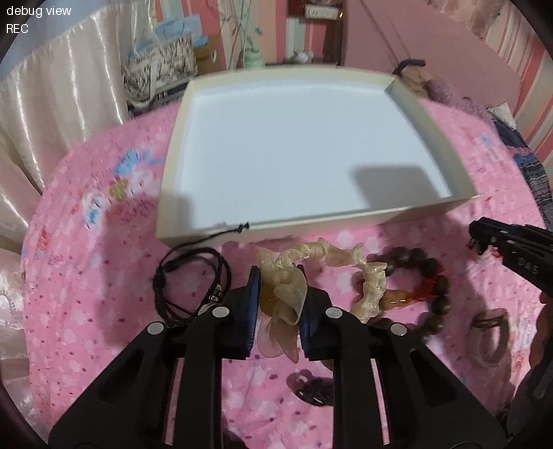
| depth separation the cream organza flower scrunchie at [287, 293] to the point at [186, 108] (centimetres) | 13.4 |
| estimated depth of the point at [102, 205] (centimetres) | 18.1 |
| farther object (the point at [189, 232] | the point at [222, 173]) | point at [222, 173] |
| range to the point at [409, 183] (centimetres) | 20.9 |
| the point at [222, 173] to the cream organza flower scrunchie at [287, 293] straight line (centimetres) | 15.2 |
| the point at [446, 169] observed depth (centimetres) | 20.2 |
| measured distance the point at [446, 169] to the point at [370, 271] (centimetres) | 20.5 |
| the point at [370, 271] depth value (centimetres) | 11.6 |
